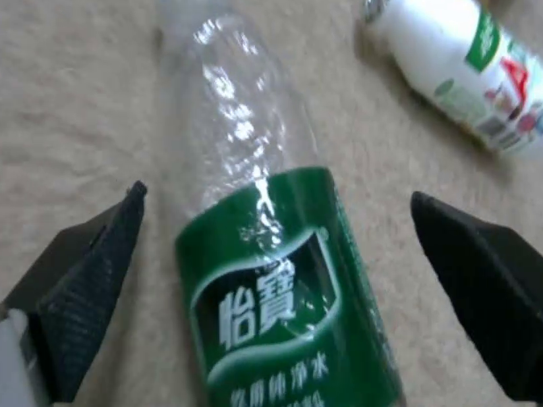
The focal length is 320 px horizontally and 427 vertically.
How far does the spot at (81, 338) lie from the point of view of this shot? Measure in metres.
0.079 metres
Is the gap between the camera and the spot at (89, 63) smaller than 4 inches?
no
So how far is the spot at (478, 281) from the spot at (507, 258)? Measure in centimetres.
0.9 centimetres
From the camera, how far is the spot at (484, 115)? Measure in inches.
8.3 inches
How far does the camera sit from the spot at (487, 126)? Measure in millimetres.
218 millimetres
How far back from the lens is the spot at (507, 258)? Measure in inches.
3.4 inches
